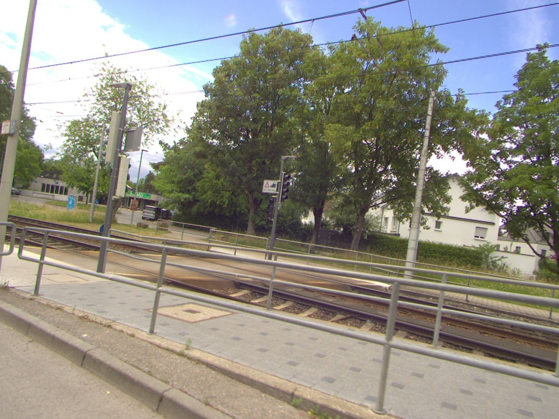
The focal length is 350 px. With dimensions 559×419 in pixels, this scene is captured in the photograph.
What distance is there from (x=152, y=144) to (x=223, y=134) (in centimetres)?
664

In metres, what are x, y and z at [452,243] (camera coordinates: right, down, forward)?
(19.95, 3.76, 40.08)

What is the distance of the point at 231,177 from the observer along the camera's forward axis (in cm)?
2183

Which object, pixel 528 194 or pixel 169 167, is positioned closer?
pixel 528 194

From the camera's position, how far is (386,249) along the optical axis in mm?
36199

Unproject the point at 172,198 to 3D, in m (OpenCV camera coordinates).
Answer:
(-11.75, -1.12, 38.26)

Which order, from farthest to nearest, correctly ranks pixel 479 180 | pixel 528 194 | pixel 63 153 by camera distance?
pixel 63 153, pixel 479 180, pixel 528 194

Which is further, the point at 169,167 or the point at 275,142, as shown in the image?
the point at 169,167

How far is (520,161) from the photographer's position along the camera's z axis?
21.2 metres

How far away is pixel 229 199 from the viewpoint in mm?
36389

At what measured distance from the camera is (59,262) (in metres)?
8.32

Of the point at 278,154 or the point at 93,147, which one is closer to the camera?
the point at 278,154

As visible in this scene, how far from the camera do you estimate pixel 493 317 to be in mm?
8903

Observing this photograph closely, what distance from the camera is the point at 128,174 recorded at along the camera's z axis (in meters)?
7.63

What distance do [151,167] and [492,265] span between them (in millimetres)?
44610

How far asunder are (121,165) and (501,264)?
40.2 meters

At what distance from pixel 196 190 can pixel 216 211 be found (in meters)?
5.37

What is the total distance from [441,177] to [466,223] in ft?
81.6

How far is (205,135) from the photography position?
22.1 m

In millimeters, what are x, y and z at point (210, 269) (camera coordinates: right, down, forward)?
(-2067, 1723, 10436)

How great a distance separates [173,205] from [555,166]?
112 feet

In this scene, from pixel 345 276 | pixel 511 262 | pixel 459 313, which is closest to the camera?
pixel 459 313

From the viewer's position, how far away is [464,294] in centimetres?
1295
